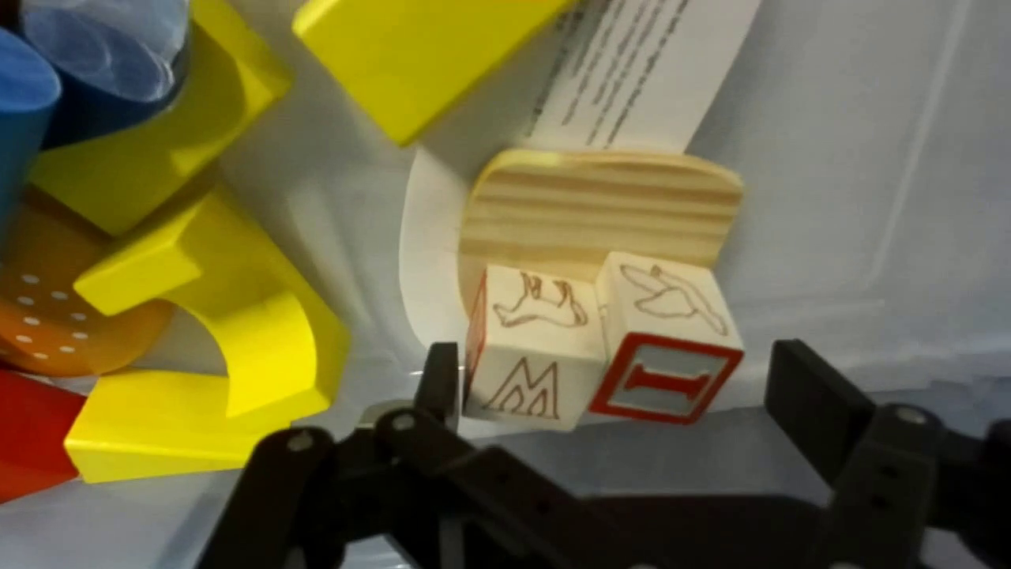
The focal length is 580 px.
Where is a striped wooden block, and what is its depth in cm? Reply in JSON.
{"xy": [599, 206], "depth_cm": 14.3}
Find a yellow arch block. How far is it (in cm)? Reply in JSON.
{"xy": [268, 339], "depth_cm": 16.0}
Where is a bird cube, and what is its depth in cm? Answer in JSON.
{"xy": [667, 337], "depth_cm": 13.0}
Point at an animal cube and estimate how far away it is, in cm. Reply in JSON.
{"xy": [536, 348], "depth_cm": 13.3}
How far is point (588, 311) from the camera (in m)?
0.145
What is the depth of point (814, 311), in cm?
20.1
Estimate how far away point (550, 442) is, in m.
0.237
